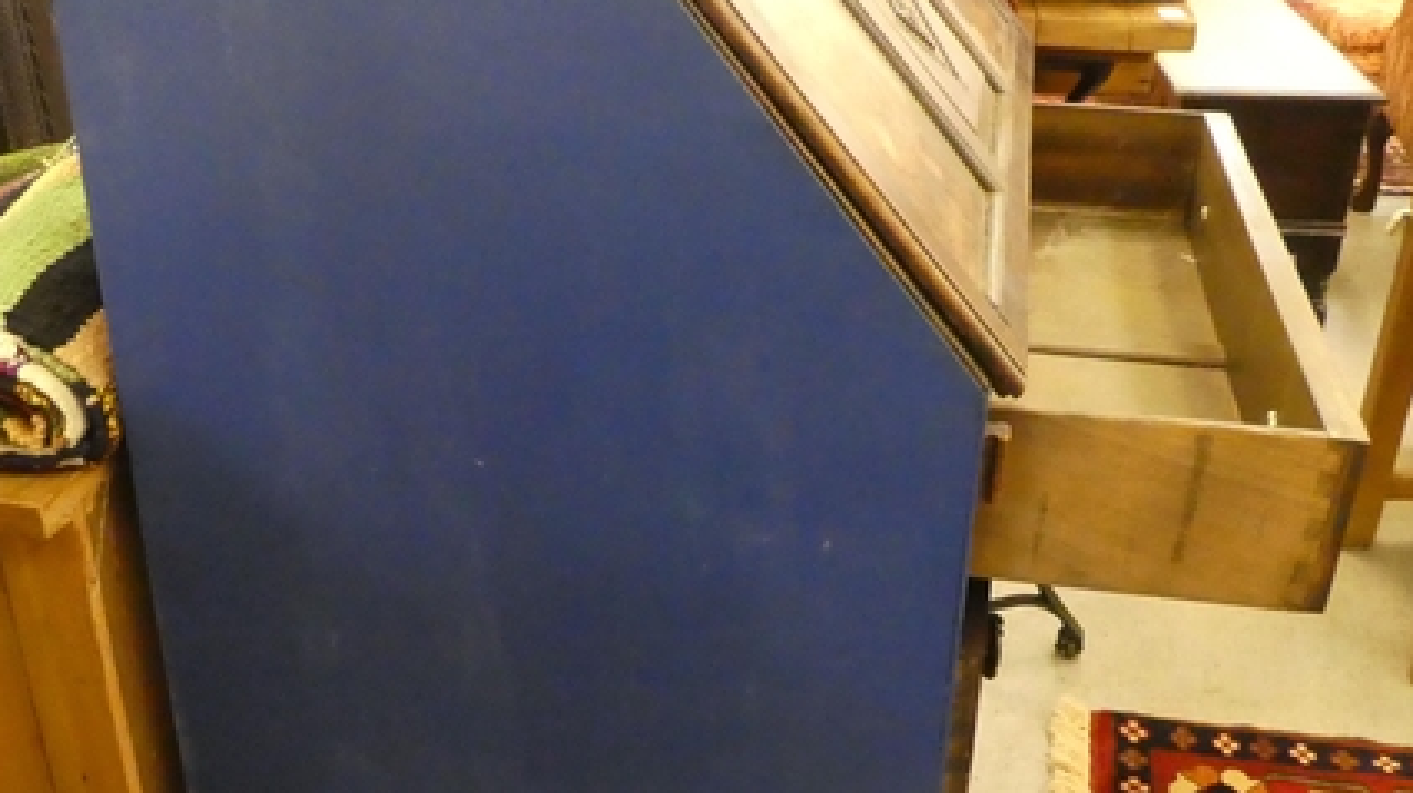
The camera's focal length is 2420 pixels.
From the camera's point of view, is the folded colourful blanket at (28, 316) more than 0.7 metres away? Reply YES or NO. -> YES.
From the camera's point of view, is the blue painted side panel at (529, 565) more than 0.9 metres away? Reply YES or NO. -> YES.
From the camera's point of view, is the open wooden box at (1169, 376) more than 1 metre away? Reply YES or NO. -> YES.
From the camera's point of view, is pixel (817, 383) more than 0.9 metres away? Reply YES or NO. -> YES.
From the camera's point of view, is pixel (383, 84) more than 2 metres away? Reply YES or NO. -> NO.
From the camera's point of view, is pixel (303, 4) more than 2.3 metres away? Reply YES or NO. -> NO.
